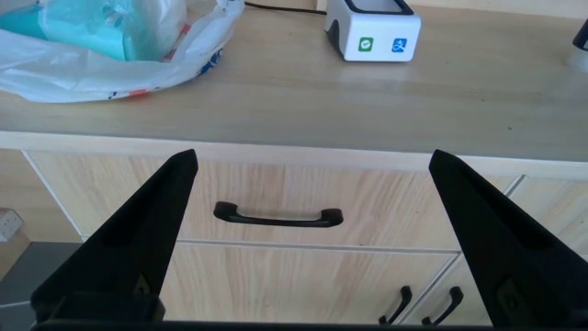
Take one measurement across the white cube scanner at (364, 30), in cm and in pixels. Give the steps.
Actual size ≈ 12.6 cm
Opposite edges: (325, 30), (419, 30)
Size in the image = 419 − 325 = 94 px
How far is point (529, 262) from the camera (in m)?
0.075
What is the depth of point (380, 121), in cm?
28.9
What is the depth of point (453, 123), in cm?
29.4
